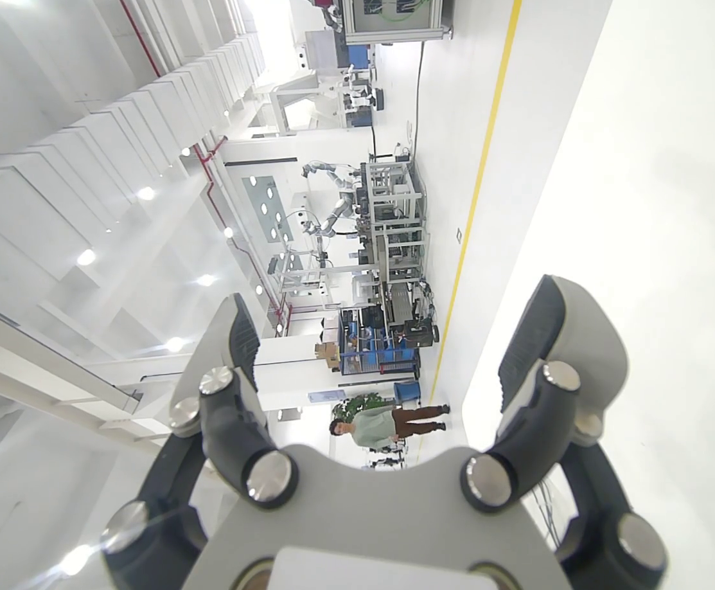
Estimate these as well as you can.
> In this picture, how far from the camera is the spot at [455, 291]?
3.12 meters.
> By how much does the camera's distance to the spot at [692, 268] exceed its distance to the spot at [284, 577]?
0.13 meters.
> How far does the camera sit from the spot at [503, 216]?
1.83 meters.
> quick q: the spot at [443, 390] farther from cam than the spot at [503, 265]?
Yes.
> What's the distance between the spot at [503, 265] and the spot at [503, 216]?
0.34 meters.
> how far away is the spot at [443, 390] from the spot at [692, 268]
4.25 meters.
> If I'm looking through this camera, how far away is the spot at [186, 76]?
4.17 meters.
